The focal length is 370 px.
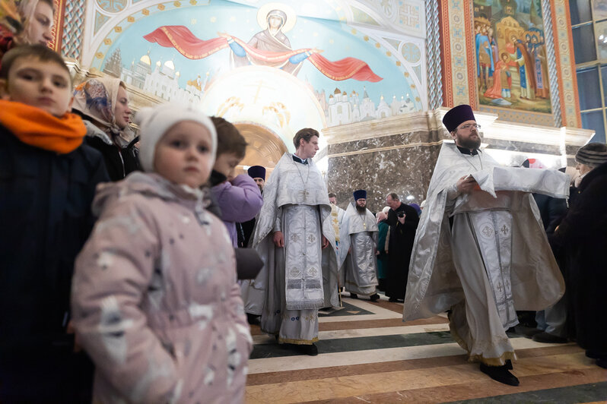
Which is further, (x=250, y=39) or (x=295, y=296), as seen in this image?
(x=250, y=39)

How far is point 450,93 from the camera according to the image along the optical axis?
8.56 metres

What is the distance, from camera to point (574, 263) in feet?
9.84

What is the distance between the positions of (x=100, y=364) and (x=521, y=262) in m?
2.97

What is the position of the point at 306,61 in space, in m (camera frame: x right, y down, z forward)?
(0.07, -3.66, 9.62)

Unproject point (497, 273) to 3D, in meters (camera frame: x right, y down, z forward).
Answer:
(1.38, 0.51, 2.62)

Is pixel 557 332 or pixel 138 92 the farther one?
pixel 138 92

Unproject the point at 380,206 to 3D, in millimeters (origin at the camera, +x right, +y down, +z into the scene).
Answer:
(1706, 92, 8148)

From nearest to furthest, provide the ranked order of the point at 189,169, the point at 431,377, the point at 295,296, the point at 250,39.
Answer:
the point at 189,169 < the point at 431,377 < the point at 295,296 < the point at 250,39

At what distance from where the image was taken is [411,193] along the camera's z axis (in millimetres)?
7941

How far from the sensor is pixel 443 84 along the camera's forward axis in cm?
863

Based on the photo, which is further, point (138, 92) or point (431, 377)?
point (138, 92)

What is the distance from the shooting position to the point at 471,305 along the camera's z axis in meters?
2.61

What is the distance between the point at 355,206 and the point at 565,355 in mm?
4184

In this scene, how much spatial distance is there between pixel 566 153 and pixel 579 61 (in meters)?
5.09

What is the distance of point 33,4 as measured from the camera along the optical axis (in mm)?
1336

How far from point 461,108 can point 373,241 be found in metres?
3.82

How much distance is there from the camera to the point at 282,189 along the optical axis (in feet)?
10.8

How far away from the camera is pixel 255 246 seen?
128 inches

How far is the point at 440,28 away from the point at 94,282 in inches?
391

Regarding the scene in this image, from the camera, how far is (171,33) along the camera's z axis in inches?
310

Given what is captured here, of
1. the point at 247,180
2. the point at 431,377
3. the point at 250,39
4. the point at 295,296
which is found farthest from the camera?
the point at 250,39

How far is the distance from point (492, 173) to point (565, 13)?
1082cm
